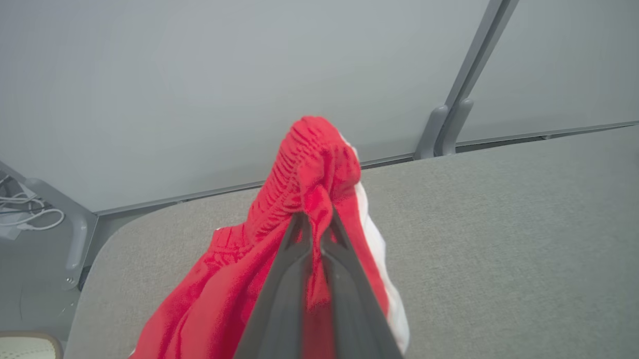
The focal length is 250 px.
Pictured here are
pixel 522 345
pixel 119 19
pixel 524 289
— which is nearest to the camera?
pixel 522 345

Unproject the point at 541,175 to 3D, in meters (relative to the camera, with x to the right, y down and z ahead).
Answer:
(0.317, -0.006, 0.348)

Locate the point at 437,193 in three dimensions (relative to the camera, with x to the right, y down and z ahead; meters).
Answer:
(0.157, 0.019, 0.333)

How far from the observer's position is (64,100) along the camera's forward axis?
361 millimetres

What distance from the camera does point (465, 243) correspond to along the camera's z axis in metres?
0.281

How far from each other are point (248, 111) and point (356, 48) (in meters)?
0.215

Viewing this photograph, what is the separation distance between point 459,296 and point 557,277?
113 mm

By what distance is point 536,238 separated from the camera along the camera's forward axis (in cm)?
28.1

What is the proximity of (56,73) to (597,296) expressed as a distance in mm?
708

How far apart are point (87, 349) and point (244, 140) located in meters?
0.380

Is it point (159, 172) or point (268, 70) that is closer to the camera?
point (268, 70)

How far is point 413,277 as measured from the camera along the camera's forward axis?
26.0 centimetres

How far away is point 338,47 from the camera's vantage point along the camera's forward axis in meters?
0.422

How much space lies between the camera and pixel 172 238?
0.315m

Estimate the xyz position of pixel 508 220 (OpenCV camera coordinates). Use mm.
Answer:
(231, 50, 299)

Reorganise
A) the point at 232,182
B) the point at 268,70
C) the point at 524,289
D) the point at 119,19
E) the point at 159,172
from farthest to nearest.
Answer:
the point at 232,182 > the point at 159,172 > the point at 268,70 > the point at 119,19 > the point at 524,289

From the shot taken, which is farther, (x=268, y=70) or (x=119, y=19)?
(x=268, y=70)

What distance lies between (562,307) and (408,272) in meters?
0.154

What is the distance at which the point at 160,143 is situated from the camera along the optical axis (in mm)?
462

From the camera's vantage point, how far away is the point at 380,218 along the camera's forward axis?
31.1 centimetres

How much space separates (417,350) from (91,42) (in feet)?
1.706

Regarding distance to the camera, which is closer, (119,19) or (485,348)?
(485,348)

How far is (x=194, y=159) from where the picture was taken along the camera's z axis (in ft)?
1.678
